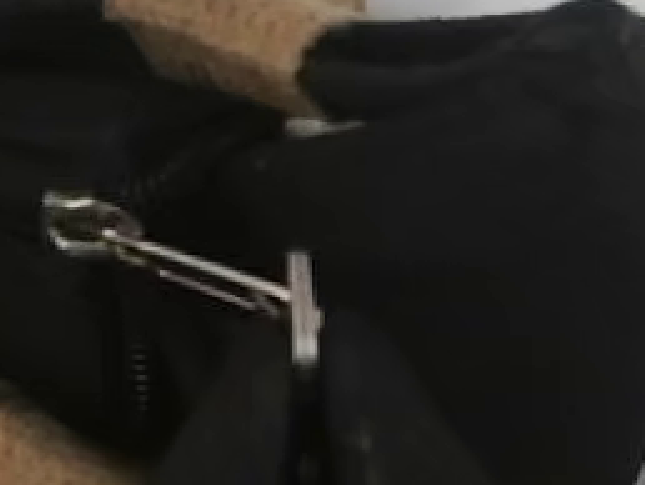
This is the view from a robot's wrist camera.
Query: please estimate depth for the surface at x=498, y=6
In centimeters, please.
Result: about 32 centimeters
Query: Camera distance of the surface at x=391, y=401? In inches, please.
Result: about 4 inches
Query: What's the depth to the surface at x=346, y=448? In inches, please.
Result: about 4 inches
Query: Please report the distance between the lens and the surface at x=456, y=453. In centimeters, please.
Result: about 9 centimeters
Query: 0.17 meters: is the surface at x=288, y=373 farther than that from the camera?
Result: no
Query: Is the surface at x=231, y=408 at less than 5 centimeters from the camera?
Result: no
